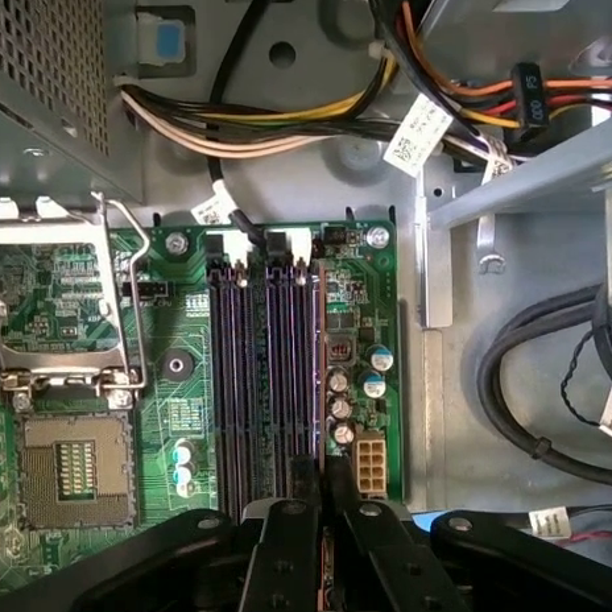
> Before the grasp: does the empty processor socket fit within a 2 cm grip aperture? Yes or no?
No
> How far away from the viewer does the empty processor socket sit?
18.7 cm
